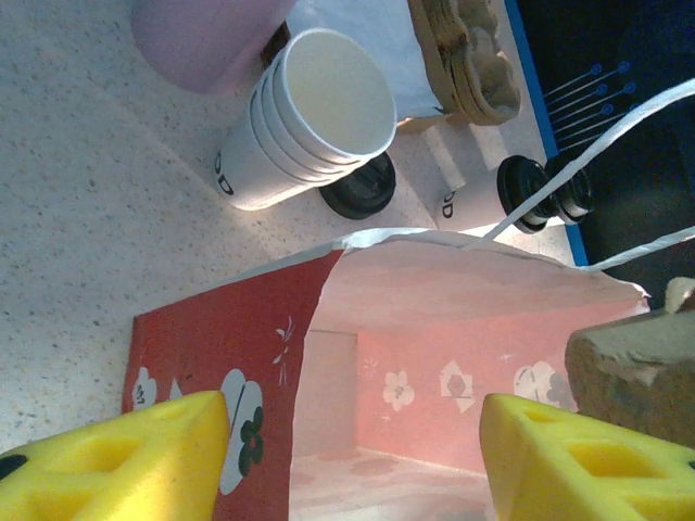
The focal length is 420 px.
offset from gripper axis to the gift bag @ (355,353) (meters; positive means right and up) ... 0.002, -0.201
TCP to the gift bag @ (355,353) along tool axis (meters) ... 0.265
